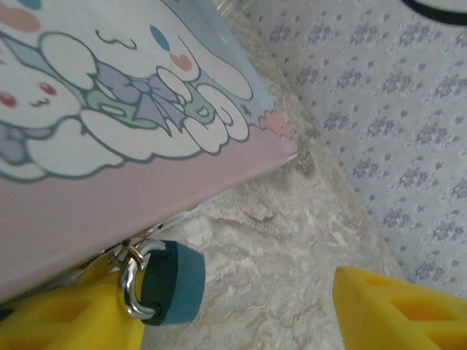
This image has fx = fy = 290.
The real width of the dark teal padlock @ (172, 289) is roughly 2.5 centimeters.
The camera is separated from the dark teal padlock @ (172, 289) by 7.8 centimeters.
